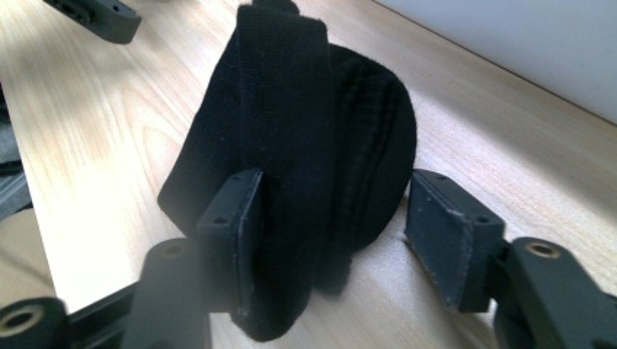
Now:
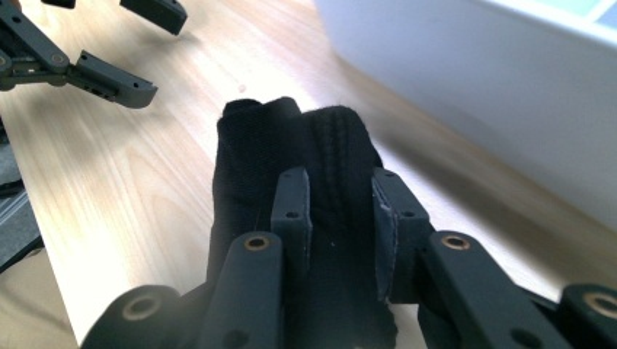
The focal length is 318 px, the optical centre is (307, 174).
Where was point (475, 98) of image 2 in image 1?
out of view
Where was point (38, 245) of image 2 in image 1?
[28, 205]
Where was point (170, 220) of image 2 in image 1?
[162, 160]
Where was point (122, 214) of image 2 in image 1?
[112, 154]
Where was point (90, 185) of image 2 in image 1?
[82, 126]
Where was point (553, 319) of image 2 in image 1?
on the gripper
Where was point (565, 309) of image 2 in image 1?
on the gripper
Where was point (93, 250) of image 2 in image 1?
[79, 189]
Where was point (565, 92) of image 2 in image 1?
out of view
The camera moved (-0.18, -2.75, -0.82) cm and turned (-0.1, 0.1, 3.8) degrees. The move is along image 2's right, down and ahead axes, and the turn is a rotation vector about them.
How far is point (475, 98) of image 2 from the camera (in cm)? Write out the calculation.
Same point in image 1: out of view, so can't triangulate
Depth by eye ≈ 11.2 cm
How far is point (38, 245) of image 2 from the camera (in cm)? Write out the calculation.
Same point in image 1: (28, 205)
Lens distortion: small
Without the rotation = (28, 205) rotated by (0.1, -0.1, -3.8) degrees = (30, 223)
Disparity in y = 223 - 245 = -22 px
Pixels from centre = 223 - 174 = 49 px
Depth = (focal length × move down - pixels from centre × move ahead) / disparity = (318 × (-2.75) - 49 × (-0.82)) / (-22) = (-874.5 - (-40.18)) / (-22) = -834.32 / (-22) = 37.9 cm
